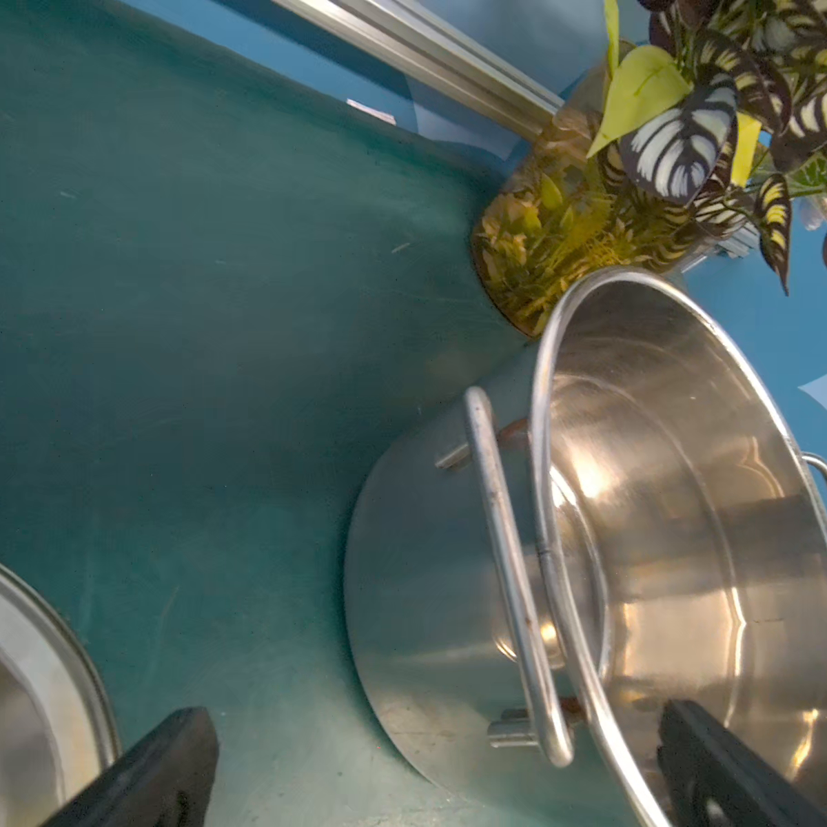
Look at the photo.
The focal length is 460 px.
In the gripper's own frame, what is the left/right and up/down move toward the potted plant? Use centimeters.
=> 14.7 cm to the right; 11.9 cm up.
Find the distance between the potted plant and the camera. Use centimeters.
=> ~20.6 cm.
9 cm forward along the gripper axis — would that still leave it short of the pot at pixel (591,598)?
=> Yep.
